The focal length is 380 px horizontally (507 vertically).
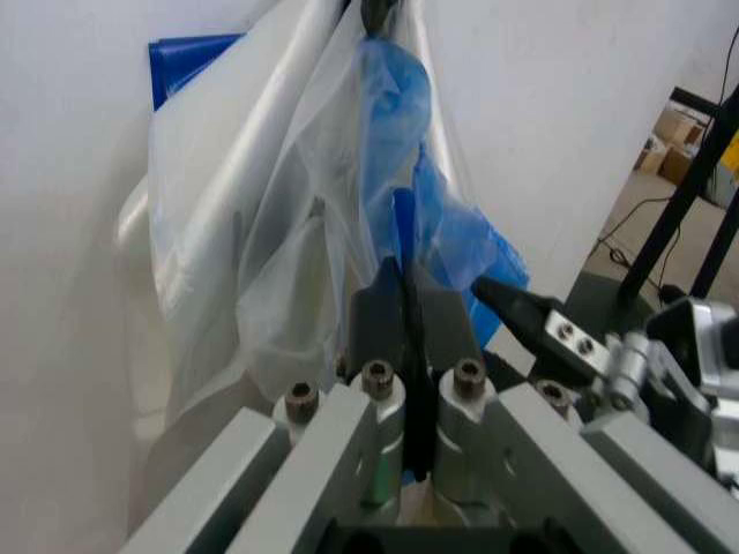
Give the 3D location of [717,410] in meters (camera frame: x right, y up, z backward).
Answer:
(0.186, -0.051, -0.195)

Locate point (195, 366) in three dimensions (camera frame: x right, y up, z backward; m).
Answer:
(-0.098, -0.037, -0.213)

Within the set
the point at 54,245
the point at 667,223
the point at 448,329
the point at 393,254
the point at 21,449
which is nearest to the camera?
the point at 448,329

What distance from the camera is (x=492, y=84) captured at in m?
0.356

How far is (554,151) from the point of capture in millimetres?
446

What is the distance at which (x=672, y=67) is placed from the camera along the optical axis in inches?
18.84

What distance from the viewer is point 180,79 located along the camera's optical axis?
230 millimetres

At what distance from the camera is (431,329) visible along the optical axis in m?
0.100

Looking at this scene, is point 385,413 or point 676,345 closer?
point 385,413

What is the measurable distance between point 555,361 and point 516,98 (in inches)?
10.48

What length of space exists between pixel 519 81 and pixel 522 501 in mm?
371

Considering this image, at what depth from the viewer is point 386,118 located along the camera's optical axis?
14.3 cm

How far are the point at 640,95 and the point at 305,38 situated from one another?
1.562 feet

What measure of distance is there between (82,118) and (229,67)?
94 millimetres

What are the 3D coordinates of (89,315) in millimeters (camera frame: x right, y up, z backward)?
(-203, -19, -271)

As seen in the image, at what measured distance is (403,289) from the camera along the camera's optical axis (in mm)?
117

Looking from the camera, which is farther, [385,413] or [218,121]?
[218,121]

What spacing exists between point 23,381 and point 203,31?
0.230 meters

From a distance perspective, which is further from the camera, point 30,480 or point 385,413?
point 30,480

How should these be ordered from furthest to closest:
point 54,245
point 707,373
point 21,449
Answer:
point 21,449 > point 54,245 > point 707,373

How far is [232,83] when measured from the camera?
20.5cm

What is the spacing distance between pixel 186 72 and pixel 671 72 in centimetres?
58.5

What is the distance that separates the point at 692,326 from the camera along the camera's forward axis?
0.209 meters
